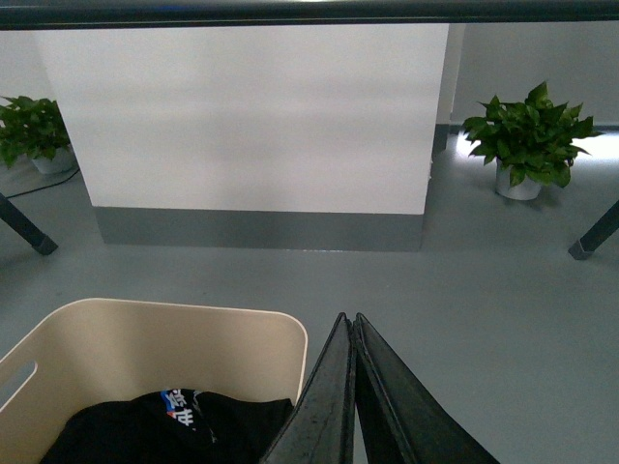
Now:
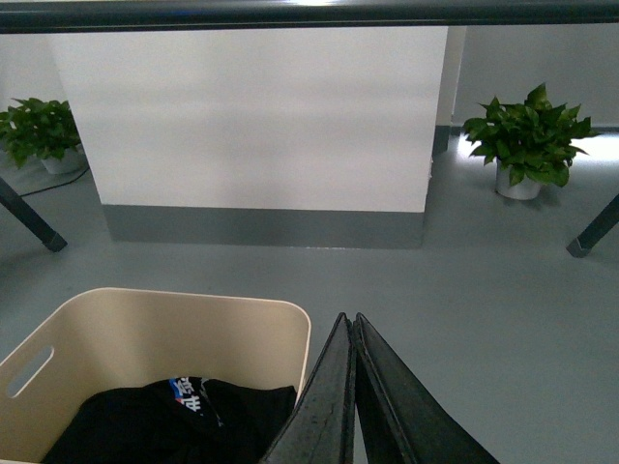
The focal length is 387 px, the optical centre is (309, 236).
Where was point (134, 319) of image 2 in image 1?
[124, 330]
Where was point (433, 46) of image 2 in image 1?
[434, 44]
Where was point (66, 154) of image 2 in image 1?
[57, 153]
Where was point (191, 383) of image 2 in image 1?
[184, 395]
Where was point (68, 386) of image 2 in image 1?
[53, 401]
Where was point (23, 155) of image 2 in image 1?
[13, 154]
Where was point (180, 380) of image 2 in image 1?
[172, 392]
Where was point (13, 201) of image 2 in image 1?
[0, 203]
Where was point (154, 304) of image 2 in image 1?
[144, 314]
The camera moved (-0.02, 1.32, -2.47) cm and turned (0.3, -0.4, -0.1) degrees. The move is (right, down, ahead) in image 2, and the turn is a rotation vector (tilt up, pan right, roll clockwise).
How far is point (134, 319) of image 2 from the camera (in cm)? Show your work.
Match in image 1: (124, 330)
Lens distortion: small
With the camera's turn undone = (124, 330) rotated by (-0.3, 0.4, 0.1) degrees = (127, 332)
Disparity in y = 332 - 319 = 13 px
Pixels from centre = 332 - 236 = 96 px
Depth = (focal length * move down - pixels from centre * move ahead) / disparity = (387 * 1.32 - 96 * (-2.47)) / 13 = (510.84 - (-237.12)) / 13 = 747.96 / 13 = 57.5 cm
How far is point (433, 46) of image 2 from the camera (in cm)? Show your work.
Match in image 1: (434, 44)
Lens distortion: small
With the camera's turn undone = (434, 44) rotated by (-0.3, 0.4, 0.1) degrees = (437, 46)
Disparity in x = 437 - 433 = 4 px, too small to triangulate
Depth ~ 78.8 cm
